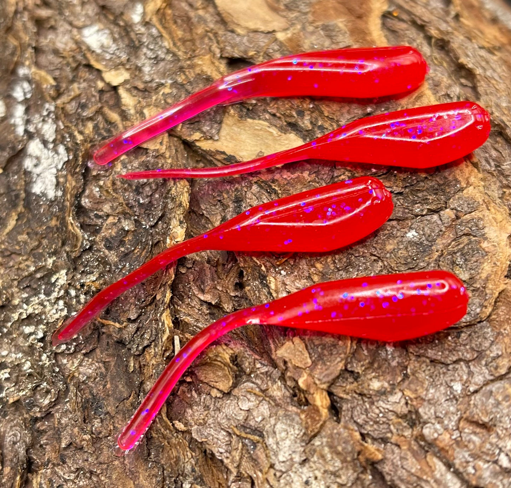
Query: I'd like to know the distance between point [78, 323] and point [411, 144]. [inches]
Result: ~1.8 inches
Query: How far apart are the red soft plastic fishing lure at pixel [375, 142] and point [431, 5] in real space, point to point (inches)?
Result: ~1.0 inches
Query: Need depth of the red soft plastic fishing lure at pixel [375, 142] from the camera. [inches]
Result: ~3.5 inches
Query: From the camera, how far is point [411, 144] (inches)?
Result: ~3.5 inches
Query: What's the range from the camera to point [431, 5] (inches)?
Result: ~4.0 inches
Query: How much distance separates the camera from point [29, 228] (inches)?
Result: ~3.4 inches
